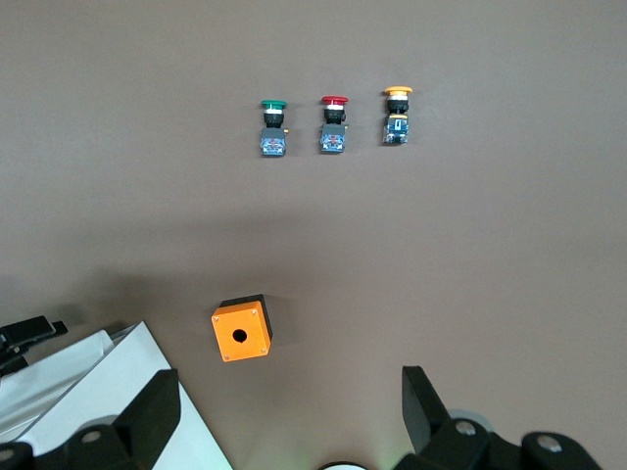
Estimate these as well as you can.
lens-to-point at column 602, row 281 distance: 60.8 cm
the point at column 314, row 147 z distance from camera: 57.4 cm
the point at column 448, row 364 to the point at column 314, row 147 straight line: 42.7 cm
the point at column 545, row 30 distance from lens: 53.2 cm
